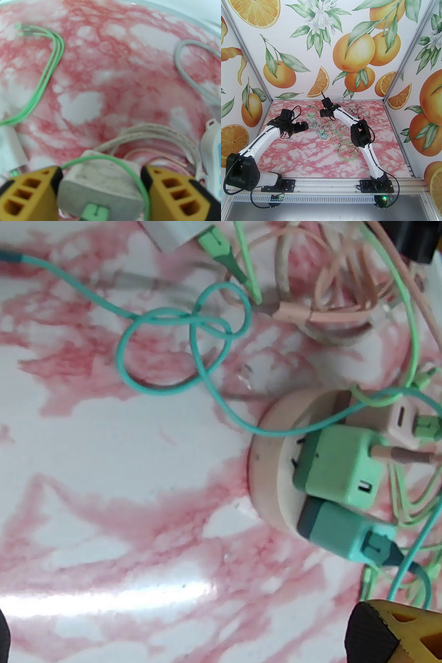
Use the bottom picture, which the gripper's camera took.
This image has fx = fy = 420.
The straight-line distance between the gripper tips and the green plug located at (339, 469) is 5.8 inches.
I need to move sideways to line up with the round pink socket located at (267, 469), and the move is 2.6 inches to the right.
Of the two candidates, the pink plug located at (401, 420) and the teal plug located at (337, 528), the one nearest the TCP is the teal plug.
